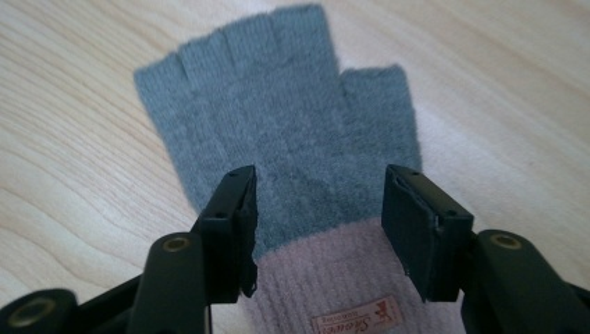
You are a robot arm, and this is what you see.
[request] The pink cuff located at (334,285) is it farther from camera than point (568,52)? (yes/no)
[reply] No
